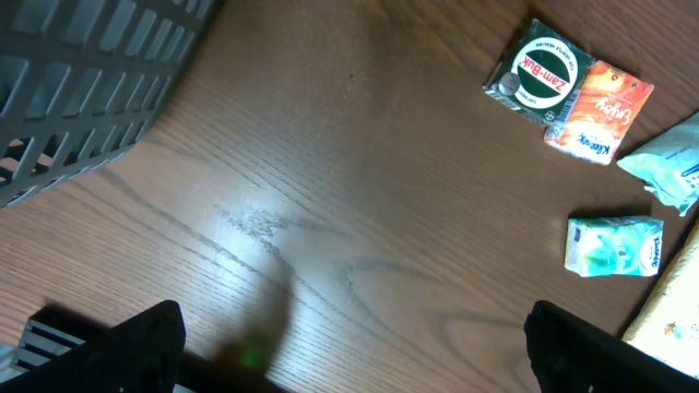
Operator: Two claims: the packet at pixel <613, 245> is to the left of the barcode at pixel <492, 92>, or the packet at pixel <613, 245> is to the right of the barcode, from the camera's view. Which direction appears in the true claim: right or left?
1: right 2: left
Robot: 1: right
Operator: A mislabeled point sits on the packet at pixel <613, 245> although it was supposed to mark the barcode. Is the mistake an offset to the left or right?
1: left 2: right
Robot: 2: right
Operator: Treated as a south-up map, would the barcode lie to the south of the packet at pixel <613, 245>?
1: no 2: yes
Robot: 2: yes
Operator: Scanning this image right to left, as in Arabic, would you reach the orange box at pixel <585, 132> before or after the centre?
1: before 2: after
Robot: 1: before
Operator: Suppose the photo is turned upside down. Does the barcode end up nearer the top than the packet at pixel <613, 245>?
1: no 2: yes
Robot: 1: no
